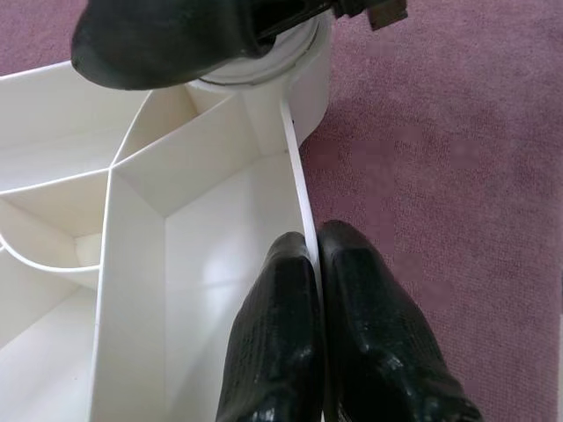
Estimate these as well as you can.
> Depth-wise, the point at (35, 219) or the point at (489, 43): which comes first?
point at (35, 219)
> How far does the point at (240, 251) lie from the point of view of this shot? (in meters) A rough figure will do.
0.16
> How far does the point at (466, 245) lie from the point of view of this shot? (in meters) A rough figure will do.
0.16
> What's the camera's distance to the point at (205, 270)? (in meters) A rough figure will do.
0.16
